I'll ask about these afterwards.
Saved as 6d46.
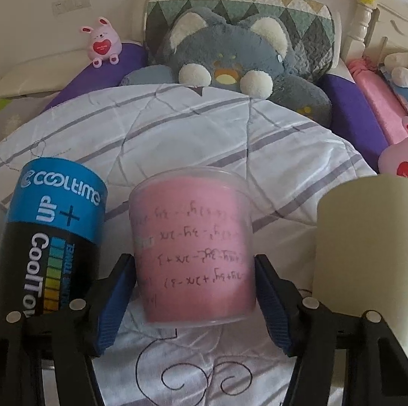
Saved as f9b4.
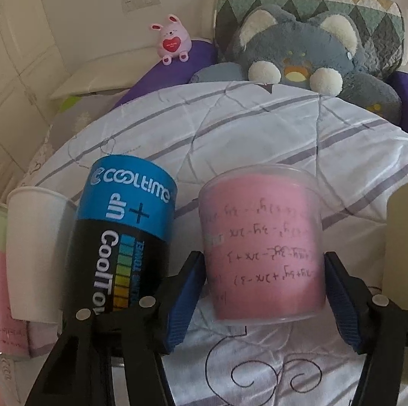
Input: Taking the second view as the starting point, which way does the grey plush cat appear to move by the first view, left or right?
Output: left
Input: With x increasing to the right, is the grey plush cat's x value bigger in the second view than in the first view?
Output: yes
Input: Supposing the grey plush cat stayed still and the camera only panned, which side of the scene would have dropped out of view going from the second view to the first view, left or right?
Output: left
